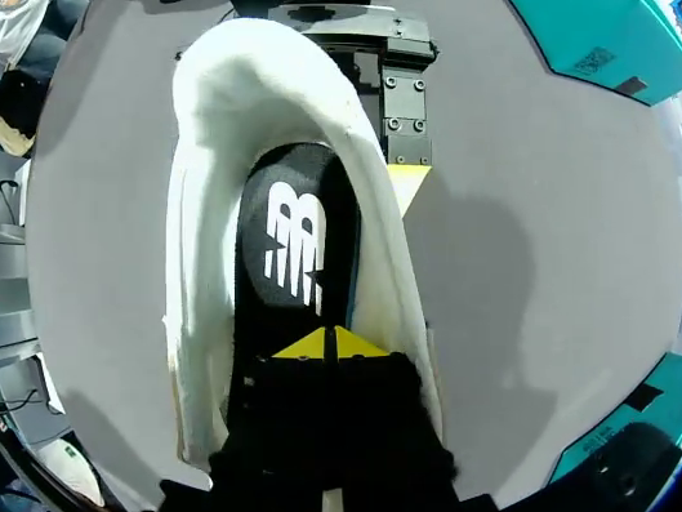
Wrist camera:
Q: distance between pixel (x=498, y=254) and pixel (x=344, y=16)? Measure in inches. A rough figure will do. 7 inches.
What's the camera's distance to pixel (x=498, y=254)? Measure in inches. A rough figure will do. 6 inches.
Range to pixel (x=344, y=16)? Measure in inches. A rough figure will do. 3 inches.
